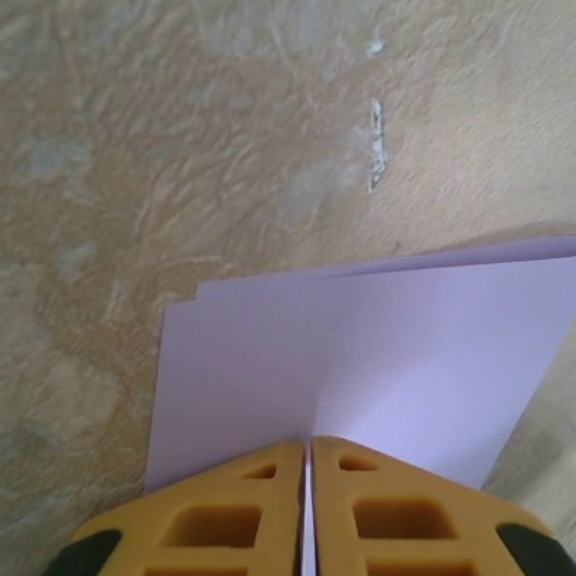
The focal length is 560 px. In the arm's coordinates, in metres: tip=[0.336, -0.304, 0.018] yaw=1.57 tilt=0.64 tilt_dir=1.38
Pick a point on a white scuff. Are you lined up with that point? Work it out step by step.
White scuff: at (379, 153)
Where the gripper would land if it went straight down: (301, 458)
Gap right in the picture ≈ 0.011 m
Gap up in the picture ≈ 0.053 m
Picture right, in the arm's axes = (cos(yaw), sin(yaw)) = (cos(1.57), sin(1.57)) = (0.001, 1.000)
Picture up, in the arm's axes = (-sin(yaw), cos(yaw)) = (-1.000, 0.001)
Move = gap right · picture right + gap up · picture up = 0.011 · (0.001, 1.000) + 0.053 · (-1.000, 0.001) = (-0.053, 0.011) m
New position = tip + move = (0.336, -0.304) + (-0.053, 0.011) = (0.283, -0.293) m
Distance to move = √((-0.053)² + 0.011²) = 0.054 m
Lined up (within 0.02 m)? 0.054 ≥ 0.02, so no
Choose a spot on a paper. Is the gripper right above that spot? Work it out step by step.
Paper: at (413, 358)
Where the gripper would land if it went straight down: (301, 458)
Gap right in the picture ≈ 0.023 m
Gap up in the picture ≈ 0.012 m
Picture right, in the arm's axes = (cos(yaw), sin(yaw)) = (cos(1.57), sin(1.57)) = (0.001, 1.000)
Picture up, in the arm's axes = (-sin(yaw), cos(yaw)) = (-1.000, 0.001)
Move = gap right · picture right + gap up · picture up = 0.023 · (0.001, 1.000) + 0.012 · (-1.000, 0.001) = (-0.012, 0.023) m
New position = tip + move = (0.336, -0.304) + (-0.012, 0.023) = (0.324, -0.281) m
Distance to move = √((-0.012)² + 0.023²) = 0.026 m
Lined up (within 0.02 m)? 0.026 ≥ 0.02, so no
